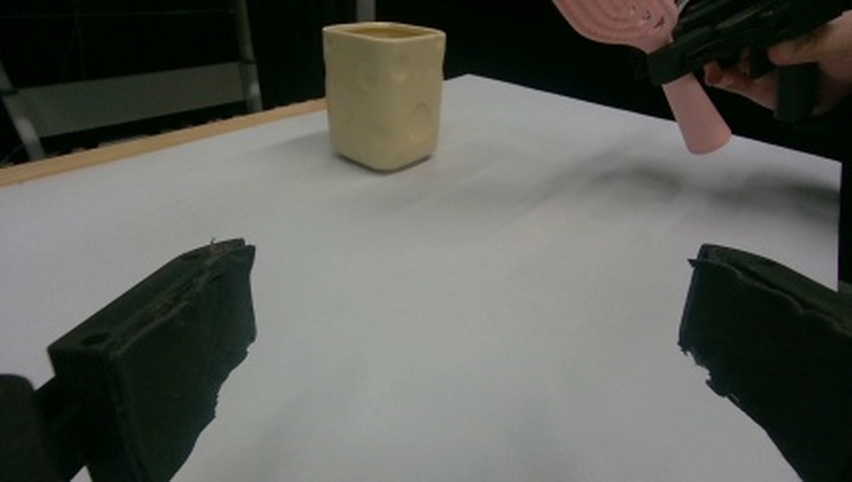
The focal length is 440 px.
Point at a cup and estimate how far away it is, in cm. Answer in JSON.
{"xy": [382, 55], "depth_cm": 32.4}
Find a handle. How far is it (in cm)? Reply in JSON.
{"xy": [706, 131], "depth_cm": 32.5}
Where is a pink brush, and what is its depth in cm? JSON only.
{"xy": [625, 23], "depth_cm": 28.1}
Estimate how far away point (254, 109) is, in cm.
178.3
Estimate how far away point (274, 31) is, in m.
2.034
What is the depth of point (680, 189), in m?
0.396
